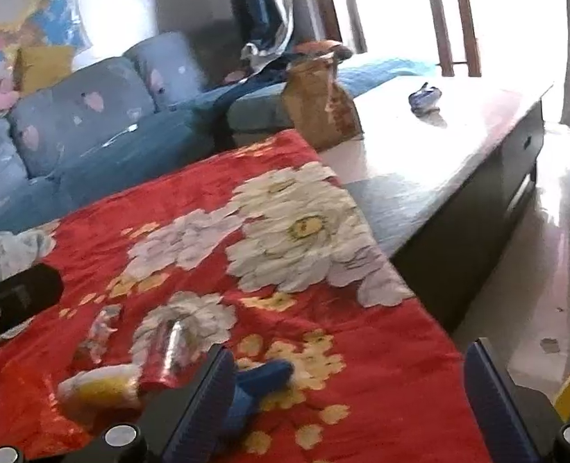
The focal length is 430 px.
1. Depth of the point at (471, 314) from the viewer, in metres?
1.045 m
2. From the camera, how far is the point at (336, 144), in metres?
1.163 m
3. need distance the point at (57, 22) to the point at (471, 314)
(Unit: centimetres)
311.6 cm
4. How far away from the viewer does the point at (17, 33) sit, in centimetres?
232.0 cm
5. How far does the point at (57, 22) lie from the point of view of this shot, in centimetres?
249.9 cm
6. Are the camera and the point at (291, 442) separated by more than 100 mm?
yes
